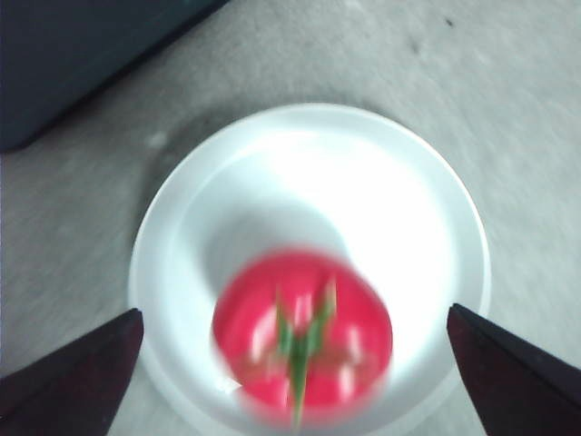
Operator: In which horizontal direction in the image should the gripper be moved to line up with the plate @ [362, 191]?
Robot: Right
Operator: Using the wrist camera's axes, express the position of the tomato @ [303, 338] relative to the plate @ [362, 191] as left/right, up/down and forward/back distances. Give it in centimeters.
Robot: Left by 3.3 cm, down by 6.2 cm, back by 6.0 cm
